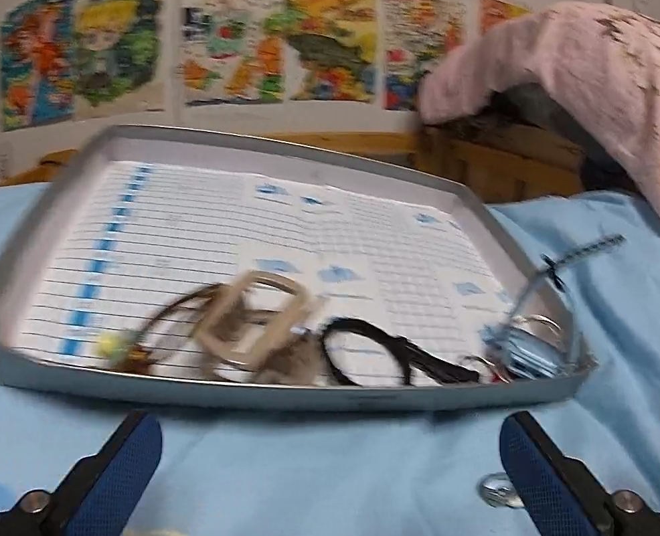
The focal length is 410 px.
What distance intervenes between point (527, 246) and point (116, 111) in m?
1.018

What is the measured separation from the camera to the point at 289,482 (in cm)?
15.0

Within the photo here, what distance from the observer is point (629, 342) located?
246 mm

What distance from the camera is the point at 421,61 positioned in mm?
1068

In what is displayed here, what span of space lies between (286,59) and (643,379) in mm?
1050

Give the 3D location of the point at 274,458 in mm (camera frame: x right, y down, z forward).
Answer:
(-24, 80, 159)

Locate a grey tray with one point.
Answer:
(230, 391)

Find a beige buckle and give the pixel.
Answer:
(257, 320)

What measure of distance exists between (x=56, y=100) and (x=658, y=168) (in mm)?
1288

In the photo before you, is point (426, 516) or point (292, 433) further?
point (292, 433)

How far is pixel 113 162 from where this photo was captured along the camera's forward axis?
0.317 meters

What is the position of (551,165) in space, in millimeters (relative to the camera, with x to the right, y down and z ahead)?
(442, -213, 727)

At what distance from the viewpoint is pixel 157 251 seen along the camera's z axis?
9.39 inches

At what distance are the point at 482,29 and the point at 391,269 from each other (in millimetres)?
1148

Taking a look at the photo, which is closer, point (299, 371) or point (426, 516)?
point (426, 516)

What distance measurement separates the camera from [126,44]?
34.07 inches

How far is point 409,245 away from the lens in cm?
32.7

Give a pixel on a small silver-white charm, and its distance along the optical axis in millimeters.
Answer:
(495,490), 162 millimeters

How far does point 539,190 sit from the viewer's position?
0.777 meters

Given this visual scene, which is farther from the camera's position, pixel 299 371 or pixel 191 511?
pixel 299 371
